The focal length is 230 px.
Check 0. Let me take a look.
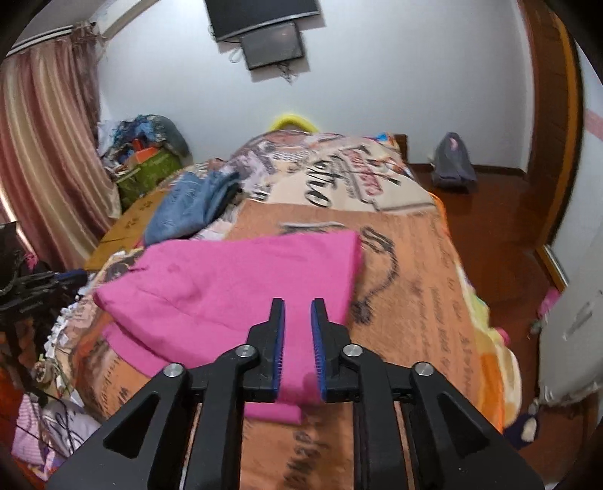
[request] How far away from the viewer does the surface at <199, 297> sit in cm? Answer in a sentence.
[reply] It's about 25.2 cm away.
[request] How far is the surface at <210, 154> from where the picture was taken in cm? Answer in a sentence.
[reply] The depth is 172.6 cm.
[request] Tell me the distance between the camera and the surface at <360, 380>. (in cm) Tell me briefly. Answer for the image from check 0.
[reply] Estimated at 6.1 cm.
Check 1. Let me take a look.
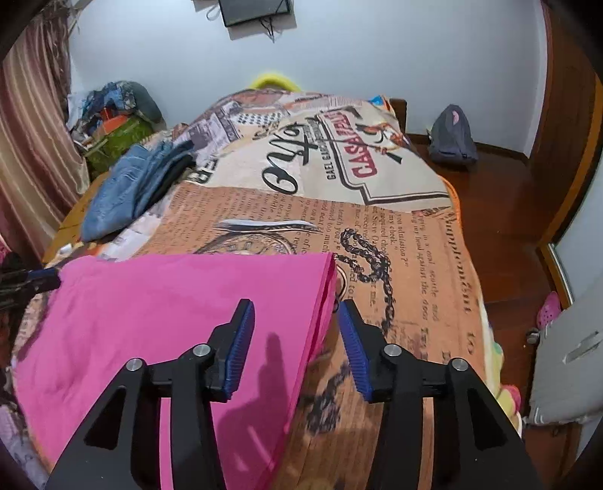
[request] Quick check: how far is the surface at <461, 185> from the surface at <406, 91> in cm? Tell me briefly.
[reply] roughly 69.1 cm
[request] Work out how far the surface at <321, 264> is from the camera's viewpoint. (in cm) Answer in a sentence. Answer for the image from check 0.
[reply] The depth is 29.1 cm.
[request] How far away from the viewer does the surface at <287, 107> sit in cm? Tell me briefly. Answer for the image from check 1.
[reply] 56.4 cm from the camera.
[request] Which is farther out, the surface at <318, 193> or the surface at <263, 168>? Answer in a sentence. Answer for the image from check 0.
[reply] That's the surface at <263, 168>.
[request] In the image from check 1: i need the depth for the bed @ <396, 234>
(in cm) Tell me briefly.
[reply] About 26.3 cm.
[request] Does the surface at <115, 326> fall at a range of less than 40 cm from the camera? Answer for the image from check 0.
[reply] yes
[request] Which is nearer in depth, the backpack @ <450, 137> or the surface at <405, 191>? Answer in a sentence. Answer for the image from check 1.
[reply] The closer one is the surface at <405, 191>.
